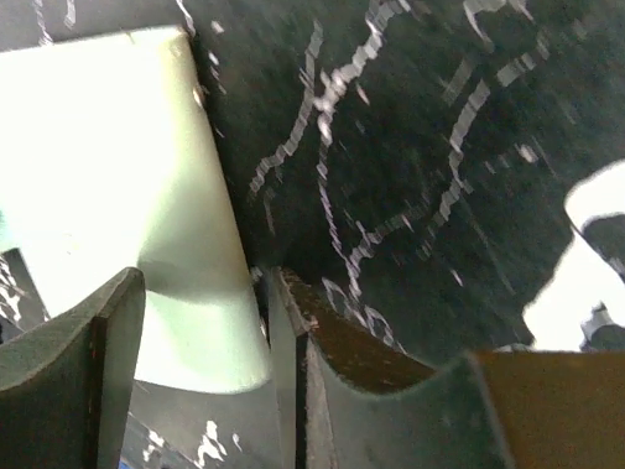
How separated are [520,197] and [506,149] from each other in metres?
0.01

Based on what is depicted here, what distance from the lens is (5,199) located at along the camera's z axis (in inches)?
5.91

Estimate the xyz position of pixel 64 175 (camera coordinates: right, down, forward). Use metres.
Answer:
(-0.067, -0.016, 0.136)

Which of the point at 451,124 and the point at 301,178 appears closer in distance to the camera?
the point at 451,124

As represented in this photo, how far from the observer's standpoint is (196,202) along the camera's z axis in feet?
0.43

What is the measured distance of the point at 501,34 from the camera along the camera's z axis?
0.10 meters

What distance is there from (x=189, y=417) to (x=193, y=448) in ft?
0.08

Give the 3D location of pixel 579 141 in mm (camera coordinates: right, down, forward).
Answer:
(46, -16, 100)

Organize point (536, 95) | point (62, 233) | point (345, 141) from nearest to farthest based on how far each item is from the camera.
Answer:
1. point (536, 95)
2. point (345, 141)
3. point (62, 233)

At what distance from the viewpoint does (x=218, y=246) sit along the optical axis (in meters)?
0.14

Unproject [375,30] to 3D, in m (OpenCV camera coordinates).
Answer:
(0.012, -0.039, 0.104)

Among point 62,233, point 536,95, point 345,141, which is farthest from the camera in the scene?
point 62,233

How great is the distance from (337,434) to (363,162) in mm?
70

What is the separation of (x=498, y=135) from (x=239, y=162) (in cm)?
6.2

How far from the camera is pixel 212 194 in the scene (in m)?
0.13

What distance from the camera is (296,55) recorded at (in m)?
0.11

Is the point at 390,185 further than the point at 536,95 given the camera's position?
Yes

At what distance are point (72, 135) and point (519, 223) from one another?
0.342 ft

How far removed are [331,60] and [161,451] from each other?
0.732ft

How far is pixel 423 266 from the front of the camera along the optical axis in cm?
12.9

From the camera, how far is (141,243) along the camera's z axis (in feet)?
0.46

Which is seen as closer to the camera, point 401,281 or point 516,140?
point 516,140

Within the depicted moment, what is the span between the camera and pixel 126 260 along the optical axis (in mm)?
145
